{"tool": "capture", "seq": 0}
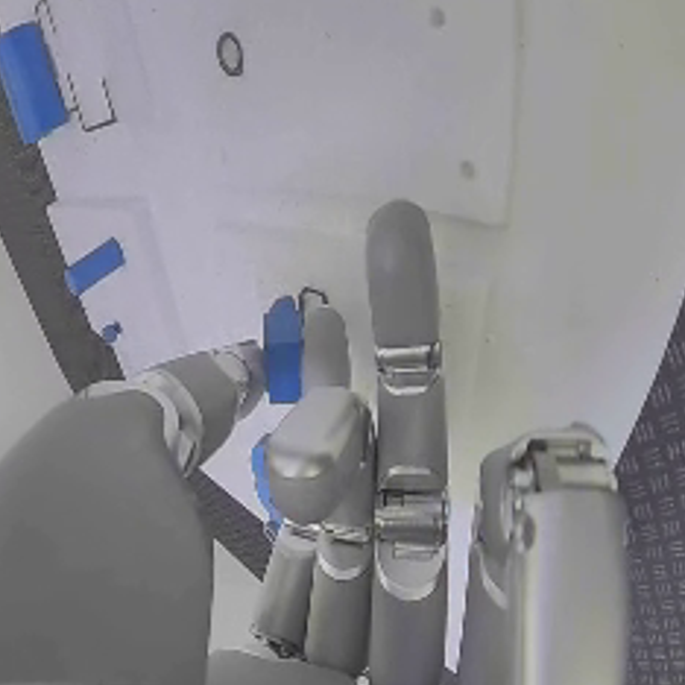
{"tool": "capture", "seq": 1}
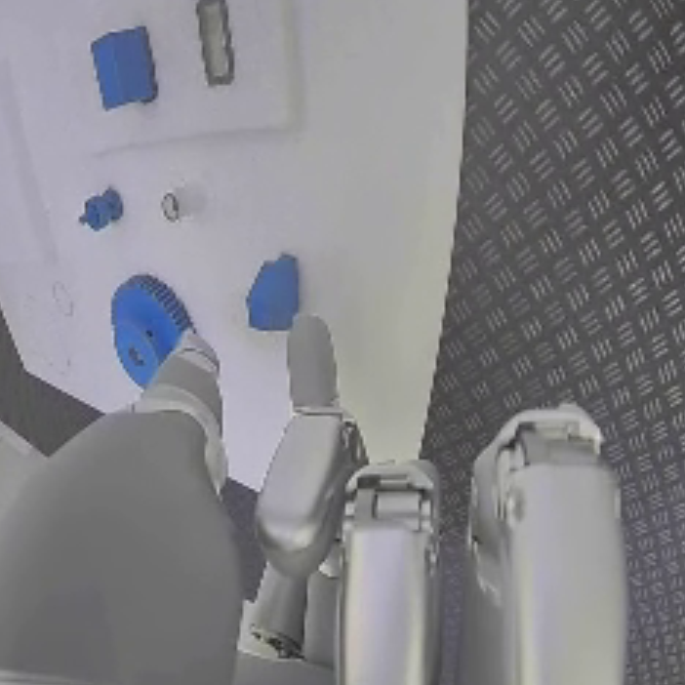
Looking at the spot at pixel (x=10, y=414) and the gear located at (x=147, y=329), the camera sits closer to the gear located at (x=147, y=329).
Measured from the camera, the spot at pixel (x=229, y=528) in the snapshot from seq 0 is 0.39 meters away.
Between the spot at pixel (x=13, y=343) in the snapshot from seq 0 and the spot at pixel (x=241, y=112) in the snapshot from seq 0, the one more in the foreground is the spot at pixel (x=241, y=112) in the snapshot from seq 0.
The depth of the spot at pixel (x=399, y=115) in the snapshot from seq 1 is 0.11 meters.
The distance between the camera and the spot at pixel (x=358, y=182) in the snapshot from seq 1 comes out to 0.13 meters.
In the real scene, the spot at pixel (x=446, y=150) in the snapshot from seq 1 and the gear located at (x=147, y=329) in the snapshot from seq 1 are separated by 0.16 meters, point to point.
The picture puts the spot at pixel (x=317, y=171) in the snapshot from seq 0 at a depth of 0.12 meters.
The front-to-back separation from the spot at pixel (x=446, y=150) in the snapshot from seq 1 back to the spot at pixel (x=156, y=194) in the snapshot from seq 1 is 0.04 meters.
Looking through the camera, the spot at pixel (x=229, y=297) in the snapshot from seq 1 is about 0.17 meters away.
